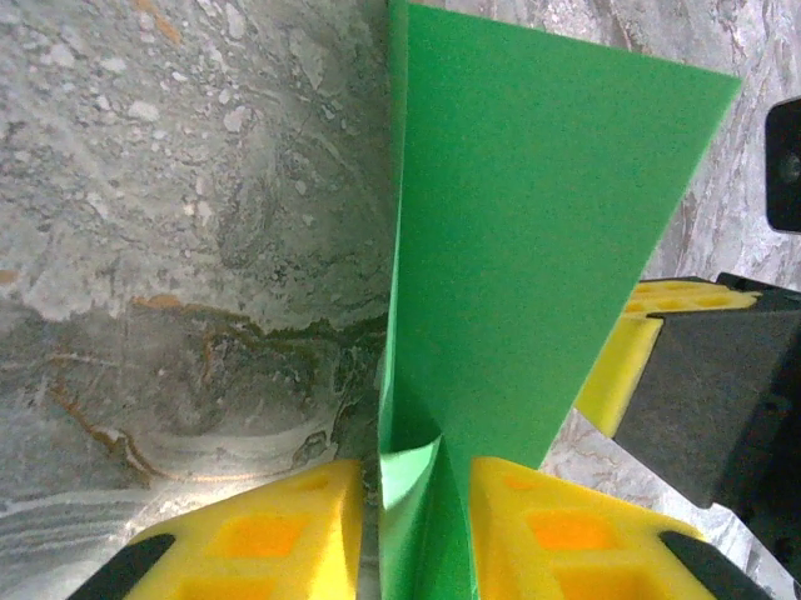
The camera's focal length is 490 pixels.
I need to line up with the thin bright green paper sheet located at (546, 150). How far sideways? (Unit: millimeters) 25 right
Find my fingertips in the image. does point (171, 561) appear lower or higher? lower
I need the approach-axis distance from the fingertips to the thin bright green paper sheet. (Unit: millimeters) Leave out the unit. 29
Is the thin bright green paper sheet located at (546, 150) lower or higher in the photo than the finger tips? higher
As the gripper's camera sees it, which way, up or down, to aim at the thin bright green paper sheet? up
